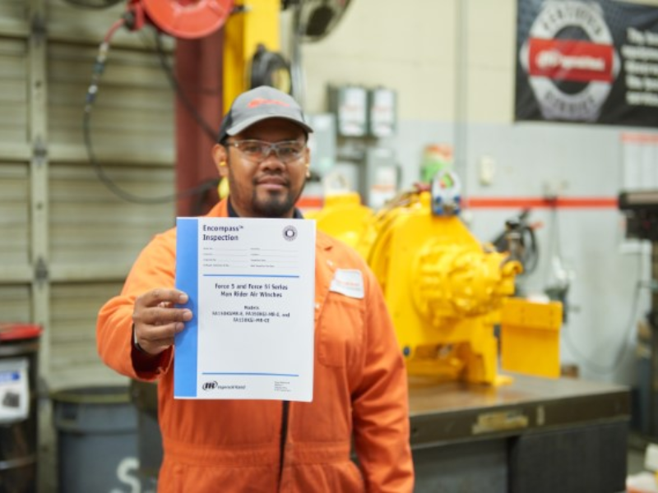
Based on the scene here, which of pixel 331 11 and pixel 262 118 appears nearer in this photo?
pixel 262 118

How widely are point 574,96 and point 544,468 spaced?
3759 millimetres

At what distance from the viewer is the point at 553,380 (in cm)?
280

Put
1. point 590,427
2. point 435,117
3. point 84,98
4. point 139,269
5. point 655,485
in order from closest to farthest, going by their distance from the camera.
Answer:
point 139,269 → point 590,427 → point 655,485 → point 84,98 → point 435,117

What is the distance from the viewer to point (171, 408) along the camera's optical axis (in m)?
1.63

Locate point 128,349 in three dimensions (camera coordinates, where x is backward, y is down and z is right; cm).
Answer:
(-142, 19, -36)

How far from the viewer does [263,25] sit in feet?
12.8

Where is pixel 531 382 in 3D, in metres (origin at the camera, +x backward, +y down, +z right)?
(-2.76, 0.48, 0.72)

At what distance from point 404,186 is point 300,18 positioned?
129 centimetres

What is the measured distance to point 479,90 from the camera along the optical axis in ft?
17.2

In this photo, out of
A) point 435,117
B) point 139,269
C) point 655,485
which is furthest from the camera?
point 435,117

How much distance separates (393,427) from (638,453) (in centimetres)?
384

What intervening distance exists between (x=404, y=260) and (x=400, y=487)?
922mm

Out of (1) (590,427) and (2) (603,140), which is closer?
(1) (590,427)

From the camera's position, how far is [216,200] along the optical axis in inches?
168

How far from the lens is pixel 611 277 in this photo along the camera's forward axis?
19.1 ft

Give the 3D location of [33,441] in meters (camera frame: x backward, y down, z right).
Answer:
(-3.45, 0.87, -1.31)

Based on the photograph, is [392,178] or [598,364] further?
[598,364]

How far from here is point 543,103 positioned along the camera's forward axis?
5.48 metres

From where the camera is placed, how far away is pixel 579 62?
5.59 metres

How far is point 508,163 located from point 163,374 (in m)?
4.27

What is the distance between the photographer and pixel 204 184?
4213 mm

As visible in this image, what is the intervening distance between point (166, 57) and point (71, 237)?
1085 mm
